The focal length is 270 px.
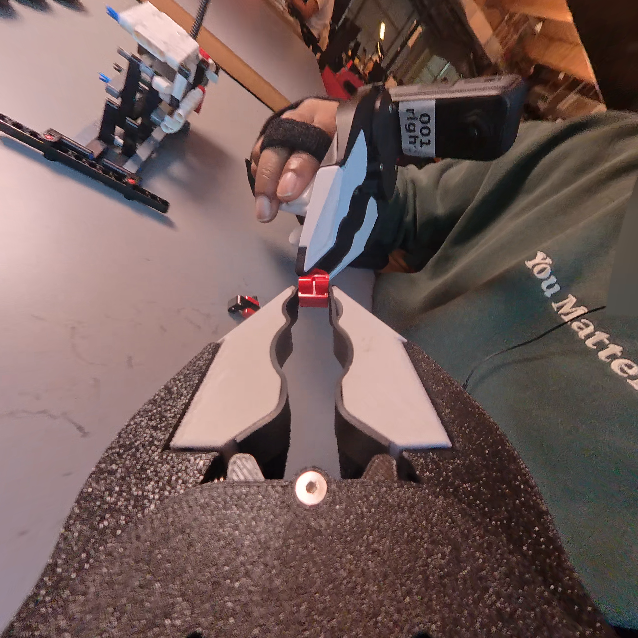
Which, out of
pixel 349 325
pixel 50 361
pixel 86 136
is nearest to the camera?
pixel 349 325

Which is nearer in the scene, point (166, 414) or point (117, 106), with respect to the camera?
point (166, 414)

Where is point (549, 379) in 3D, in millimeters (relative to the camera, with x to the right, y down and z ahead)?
(177, 47, 205)

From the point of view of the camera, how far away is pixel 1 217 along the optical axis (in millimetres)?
151

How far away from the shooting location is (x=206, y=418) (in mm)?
69

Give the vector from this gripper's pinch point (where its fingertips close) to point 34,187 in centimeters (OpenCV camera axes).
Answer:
(-18.2, -7.0, 1.9)

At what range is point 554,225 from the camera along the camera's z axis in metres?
0.25

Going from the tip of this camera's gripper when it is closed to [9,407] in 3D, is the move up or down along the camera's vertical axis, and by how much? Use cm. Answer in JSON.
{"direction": "down", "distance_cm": 5.2}

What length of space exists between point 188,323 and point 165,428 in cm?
13.2

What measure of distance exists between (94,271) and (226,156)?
0.25 meters

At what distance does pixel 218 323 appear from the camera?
7.91 inches

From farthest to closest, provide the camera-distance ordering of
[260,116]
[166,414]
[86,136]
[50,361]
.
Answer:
[260,116] → [86,136] → [50,361] → [166,414]

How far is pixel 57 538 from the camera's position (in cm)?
10.4

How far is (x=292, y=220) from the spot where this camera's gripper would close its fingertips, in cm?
23.7

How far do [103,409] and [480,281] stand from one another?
0.33 m

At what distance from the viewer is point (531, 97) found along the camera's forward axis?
4.64 meters

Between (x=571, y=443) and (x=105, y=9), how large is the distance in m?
0.68

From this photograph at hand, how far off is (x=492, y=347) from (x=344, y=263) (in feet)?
0.53

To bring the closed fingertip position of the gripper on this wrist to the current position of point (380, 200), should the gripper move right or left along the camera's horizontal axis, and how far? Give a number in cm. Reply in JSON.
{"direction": "right", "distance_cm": 5.2}

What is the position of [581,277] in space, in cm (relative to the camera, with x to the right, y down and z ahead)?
(21.2, -3.3, 21.6)

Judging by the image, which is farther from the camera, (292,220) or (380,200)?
(292,220)

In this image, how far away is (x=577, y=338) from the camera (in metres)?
0.20

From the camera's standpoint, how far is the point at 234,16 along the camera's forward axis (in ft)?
2.06

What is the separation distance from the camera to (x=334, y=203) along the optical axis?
6.06 inches

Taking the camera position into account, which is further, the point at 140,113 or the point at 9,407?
the point at 140,113

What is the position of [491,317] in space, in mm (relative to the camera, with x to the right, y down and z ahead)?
(159, -1, 246)

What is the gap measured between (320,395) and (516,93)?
0.24m
